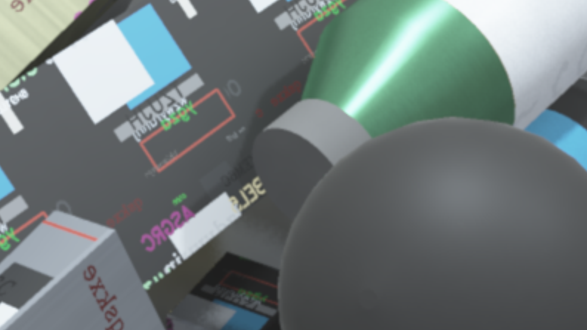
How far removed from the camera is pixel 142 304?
31.8 centimetres

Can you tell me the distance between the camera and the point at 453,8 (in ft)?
1.114

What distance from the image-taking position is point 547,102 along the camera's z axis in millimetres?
362

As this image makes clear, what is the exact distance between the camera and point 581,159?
18.96 inches

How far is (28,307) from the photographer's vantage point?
0.295 meters

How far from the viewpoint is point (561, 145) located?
48.1cm

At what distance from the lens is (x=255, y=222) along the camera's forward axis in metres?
0.595

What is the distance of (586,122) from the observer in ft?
1.613

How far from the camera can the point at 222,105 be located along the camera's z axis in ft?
1.165
